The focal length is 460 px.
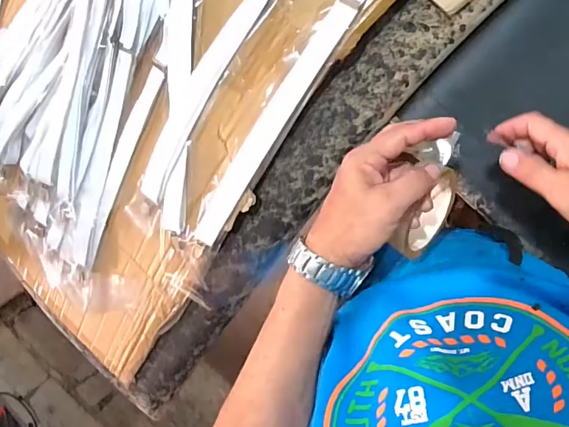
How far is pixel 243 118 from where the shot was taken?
0.504 meters

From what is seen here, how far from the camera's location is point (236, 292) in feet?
1.958

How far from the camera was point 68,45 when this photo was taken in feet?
1.730

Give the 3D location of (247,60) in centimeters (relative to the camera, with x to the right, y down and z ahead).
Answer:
(-4.8, -16.8, 48.6)

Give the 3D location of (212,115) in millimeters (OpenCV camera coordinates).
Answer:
(-87, -112, 516)

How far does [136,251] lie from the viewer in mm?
599

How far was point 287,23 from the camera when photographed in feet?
1.529

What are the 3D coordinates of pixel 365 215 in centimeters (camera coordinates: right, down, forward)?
(5.9, 0.1, 32.9)

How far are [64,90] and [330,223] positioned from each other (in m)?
0.422

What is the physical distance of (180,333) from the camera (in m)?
0.617

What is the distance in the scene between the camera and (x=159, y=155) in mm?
543

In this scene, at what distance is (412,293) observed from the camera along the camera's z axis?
34.5cm

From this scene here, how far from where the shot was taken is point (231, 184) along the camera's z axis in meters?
0.512

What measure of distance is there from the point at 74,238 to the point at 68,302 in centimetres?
12.3

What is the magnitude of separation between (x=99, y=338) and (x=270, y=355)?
17.18 inches

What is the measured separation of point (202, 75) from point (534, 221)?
420mm
